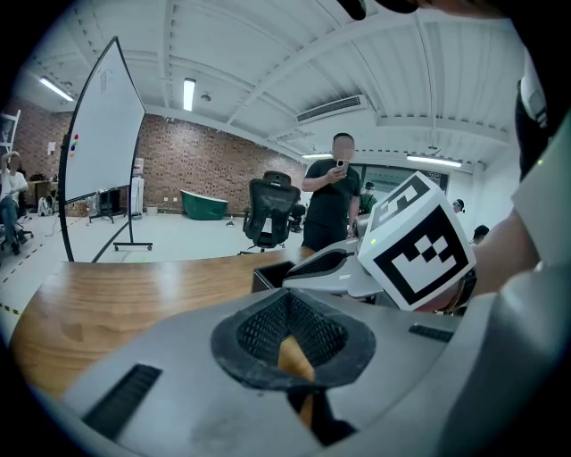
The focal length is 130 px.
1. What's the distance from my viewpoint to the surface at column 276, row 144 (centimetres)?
456 centimeters
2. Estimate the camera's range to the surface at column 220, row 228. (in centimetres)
298 centimeters
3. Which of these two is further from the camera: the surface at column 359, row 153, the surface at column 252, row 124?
the surface at column 359, row 153
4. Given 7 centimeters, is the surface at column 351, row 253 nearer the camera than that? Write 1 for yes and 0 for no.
0
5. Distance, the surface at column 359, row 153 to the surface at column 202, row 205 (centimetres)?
524 centimeters
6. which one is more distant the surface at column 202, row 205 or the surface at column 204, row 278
the surface at column 202, row 205
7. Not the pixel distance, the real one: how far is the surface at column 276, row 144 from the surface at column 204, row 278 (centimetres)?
531 centimeters
